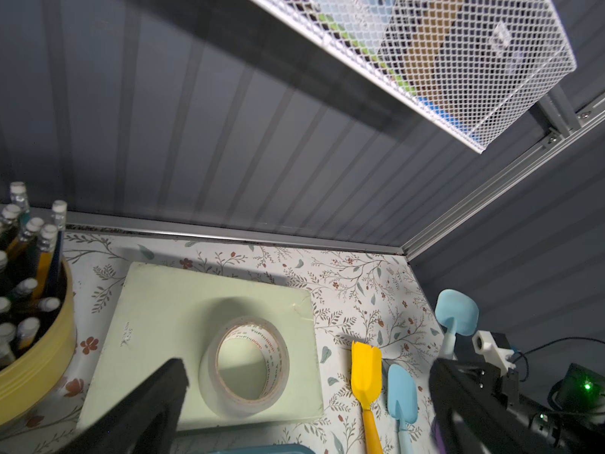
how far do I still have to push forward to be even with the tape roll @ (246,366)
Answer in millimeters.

156 millimeters

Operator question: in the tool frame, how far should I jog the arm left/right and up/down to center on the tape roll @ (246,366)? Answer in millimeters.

Left: 78 millimeters, down: 212 millimeters

